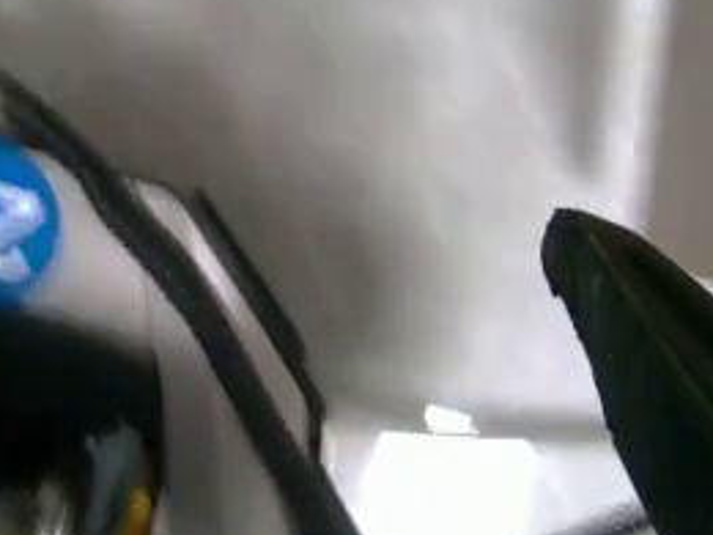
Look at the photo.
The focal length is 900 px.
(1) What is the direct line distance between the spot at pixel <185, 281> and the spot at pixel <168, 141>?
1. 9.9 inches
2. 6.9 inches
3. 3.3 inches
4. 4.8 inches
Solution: 1
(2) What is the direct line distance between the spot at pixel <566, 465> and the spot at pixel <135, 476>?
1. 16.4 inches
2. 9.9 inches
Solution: 1
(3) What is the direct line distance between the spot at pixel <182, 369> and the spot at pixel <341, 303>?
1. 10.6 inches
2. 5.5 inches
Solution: 1
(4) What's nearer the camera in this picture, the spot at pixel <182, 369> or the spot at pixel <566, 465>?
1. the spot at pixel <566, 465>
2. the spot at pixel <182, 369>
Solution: 2
